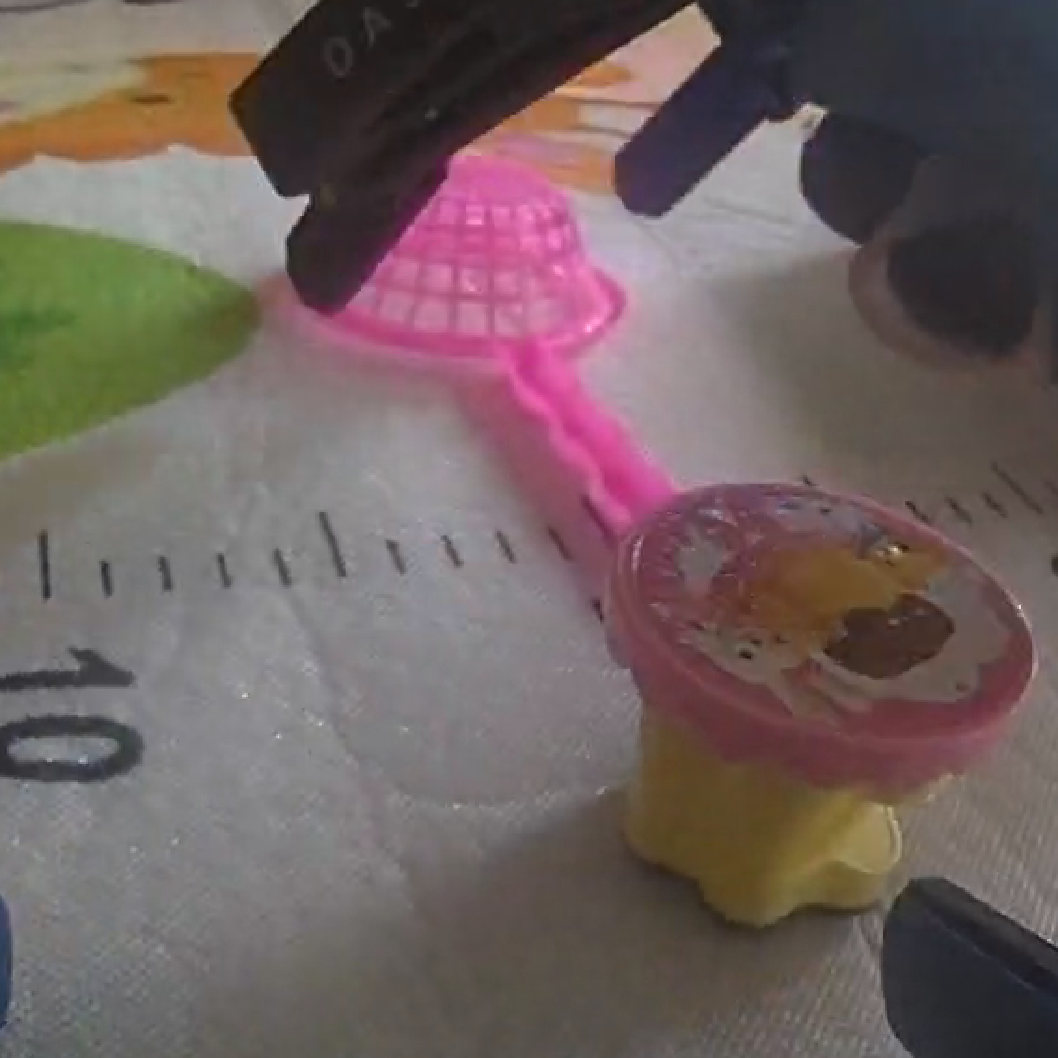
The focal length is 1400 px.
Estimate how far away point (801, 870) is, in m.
0.172
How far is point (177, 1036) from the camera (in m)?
0.155
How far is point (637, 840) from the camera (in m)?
0.183
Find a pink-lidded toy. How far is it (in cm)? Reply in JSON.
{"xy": [811, 693], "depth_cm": 15.3}
